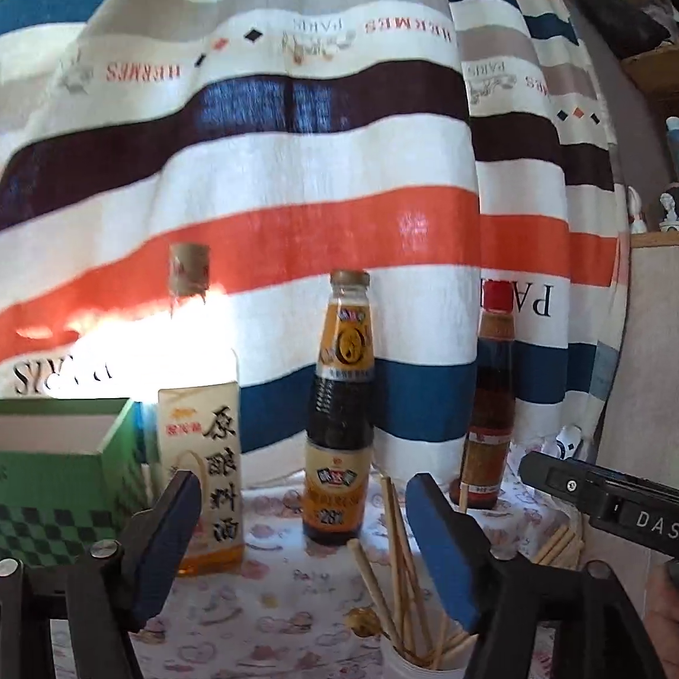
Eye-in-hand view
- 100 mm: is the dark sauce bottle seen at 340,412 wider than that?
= nope
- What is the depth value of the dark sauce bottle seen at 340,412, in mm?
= 290
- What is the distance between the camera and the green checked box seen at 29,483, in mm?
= 176
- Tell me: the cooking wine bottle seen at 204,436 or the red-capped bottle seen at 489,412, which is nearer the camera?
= cooking wine bottle
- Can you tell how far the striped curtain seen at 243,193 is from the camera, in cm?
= 25.3
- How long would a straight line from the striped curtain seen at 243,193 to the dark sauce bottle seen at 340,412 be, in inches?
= 7.5
